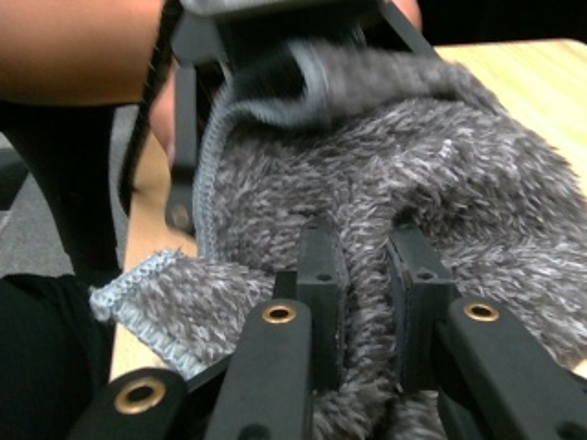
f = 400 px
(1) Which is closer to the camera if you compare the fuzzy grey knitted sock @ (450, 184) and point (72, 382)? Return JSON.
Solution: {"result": "fuzzy grey knitted sock @ (450, 184)"}
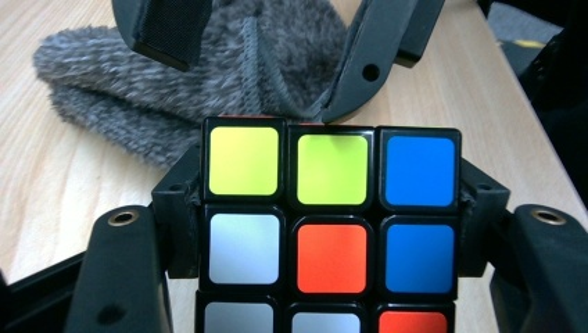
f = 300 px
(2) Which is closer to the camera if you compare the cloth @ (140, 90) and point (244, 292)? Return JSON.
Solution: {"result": "point (244, 292)"}
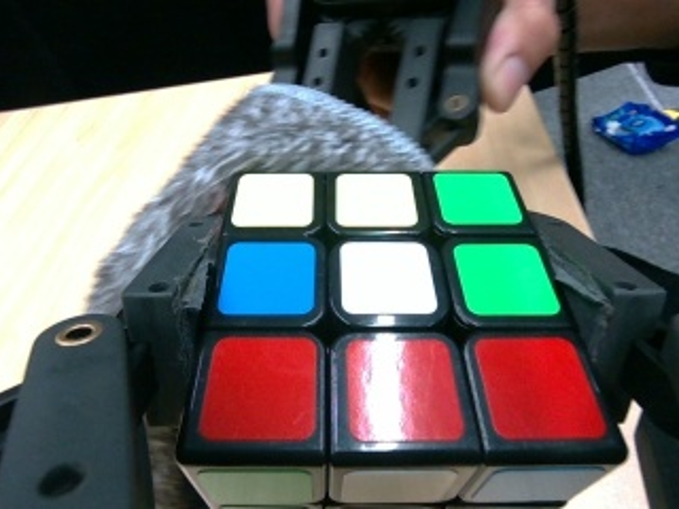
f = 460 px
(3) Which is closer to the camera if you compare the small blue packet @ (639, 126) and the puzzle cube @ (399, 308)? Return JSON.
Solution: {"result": "puzzle cube"}
